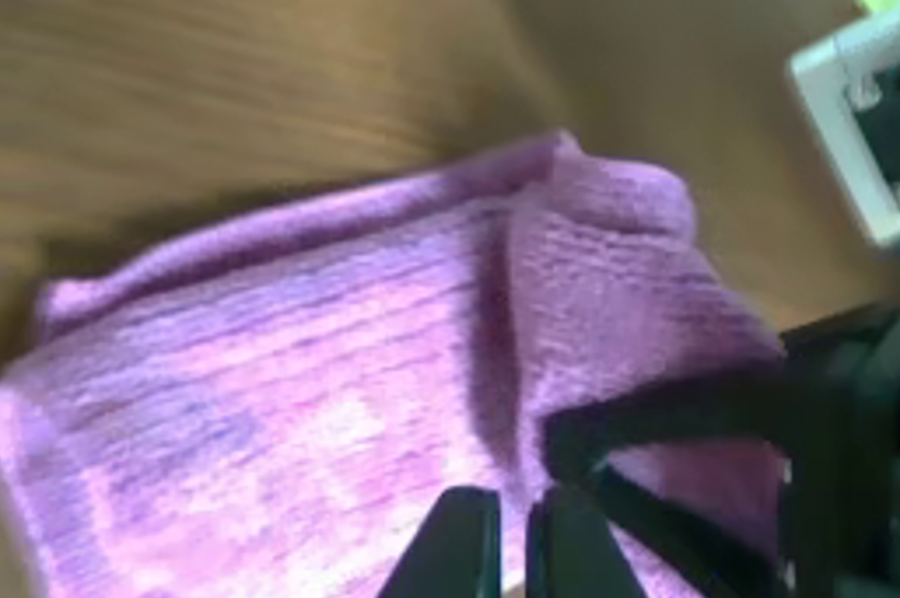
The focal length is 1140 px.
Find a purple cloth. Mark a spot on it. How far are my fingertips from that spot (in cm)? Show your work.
Where the fingertips would meet: at (493, 541), depth: about 9.5 cm
Purple cloth: at (313, 368), depth: about 28.5 cm
Ahead = object depth - fingertip depth = 28.5 - 9.5 = 19.0 cm
Right of the fingertips: about -4.7 cm
Down from the fingertips: about 2.4 cm
Straight-line distance = sqrt(ahead^2 + right^2 + down^2) = sqrt(19.0^2 + (-4.7)^2 + 2.4^2) = 19.7 cm
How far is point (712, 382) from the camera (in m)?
0.224
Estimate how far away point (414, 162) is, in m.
0.338
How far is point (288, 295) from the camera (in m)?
0.285
